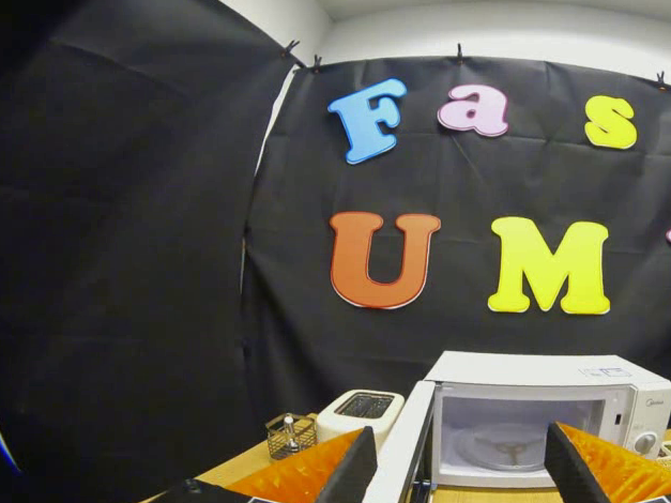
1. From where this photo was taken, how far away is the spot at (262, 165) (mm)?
1092 millimeters.
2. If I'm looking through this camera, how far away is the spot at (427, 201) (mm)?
930 millimeters.
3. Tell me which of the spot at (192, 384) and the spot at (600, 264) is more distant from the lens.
The spot at (192, 384).
